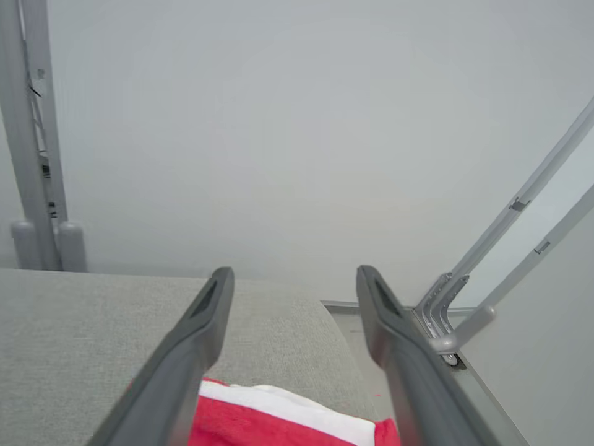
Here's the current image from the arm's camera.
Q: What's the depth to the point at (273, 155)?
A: around 57.4 centimeters
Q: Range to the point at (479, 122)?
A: around 62.2 centimeters
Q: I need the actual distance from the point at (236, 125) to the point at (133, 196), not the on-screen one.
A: around 23.2 centimeters
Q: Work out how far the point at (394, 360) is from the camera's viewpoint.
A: around 7.3 centimeters
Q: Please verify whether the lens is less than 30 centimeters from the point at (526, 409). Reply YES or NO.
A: NO
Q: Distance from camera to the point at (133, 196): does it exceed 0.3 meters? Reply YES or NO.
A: YES
